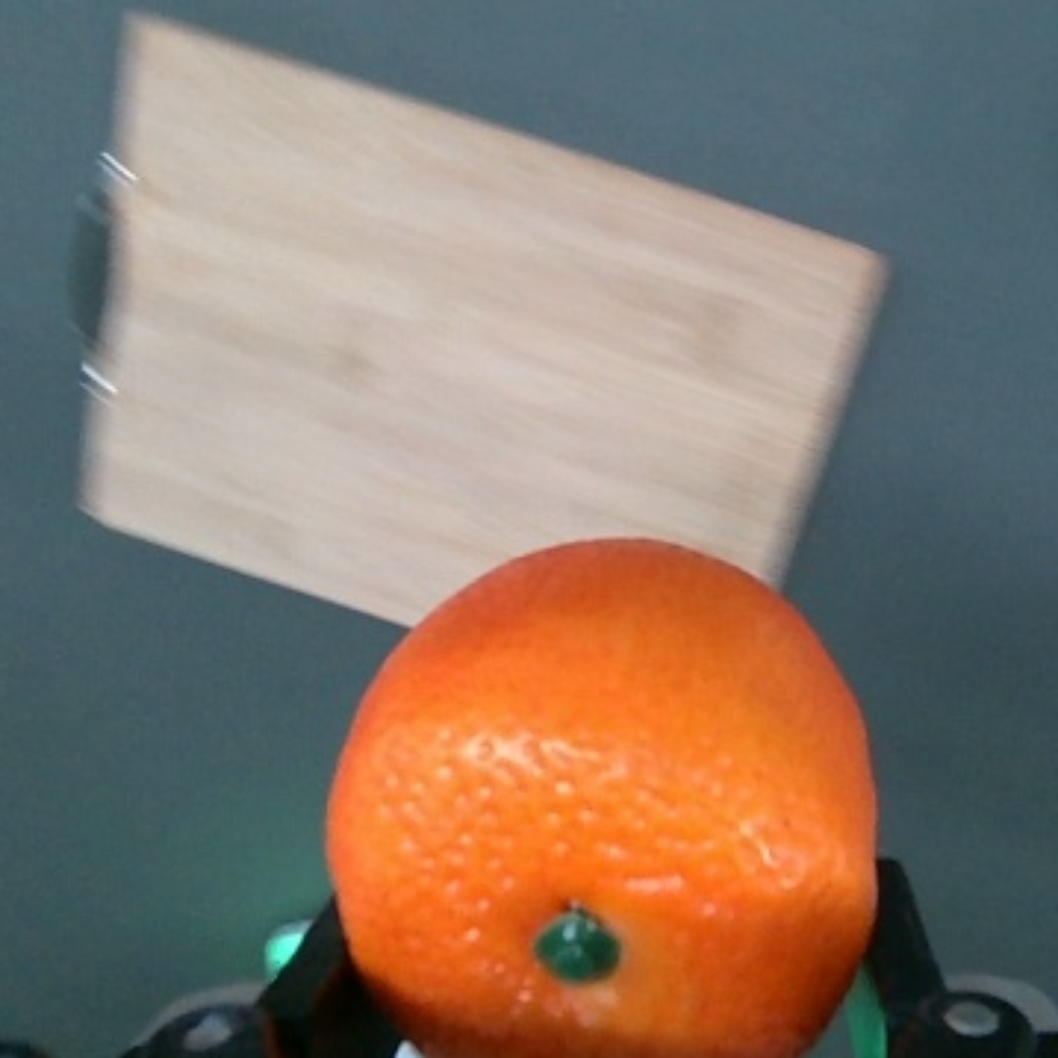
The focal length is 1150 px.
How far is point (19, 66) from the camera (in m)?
0.50
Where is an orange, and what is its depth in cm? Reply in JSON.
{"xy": [605, 800], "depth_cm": 11.9}
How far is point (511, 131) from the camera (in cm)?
48.7
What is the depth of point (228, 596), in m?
0.58
